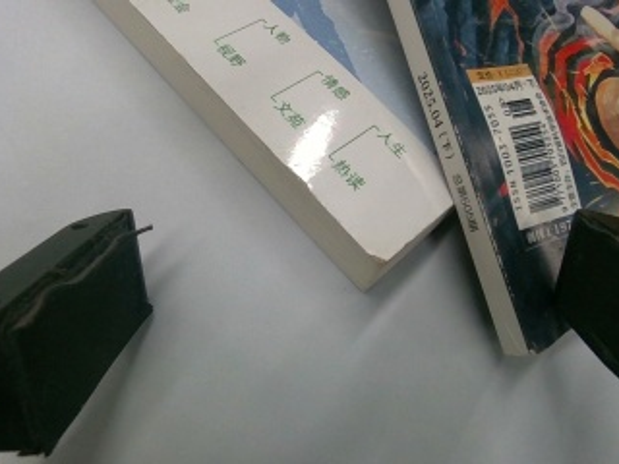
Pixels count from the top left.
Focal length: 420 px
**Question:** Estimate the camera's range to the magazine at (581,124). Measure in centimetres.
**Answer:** 10.4 cm

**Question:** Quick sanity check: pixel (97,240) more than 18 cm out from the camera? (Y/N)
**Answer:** N

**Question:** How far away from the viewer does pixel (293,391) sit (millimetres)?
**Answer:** 91 mm

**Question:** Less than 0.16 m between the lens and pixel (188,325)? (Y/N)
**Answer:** Y

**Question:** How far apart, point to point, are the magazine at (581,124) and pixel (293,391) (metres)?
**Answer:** 0.097 m

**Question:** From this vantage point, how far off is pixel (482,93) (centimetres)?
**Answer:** 9.7 cm

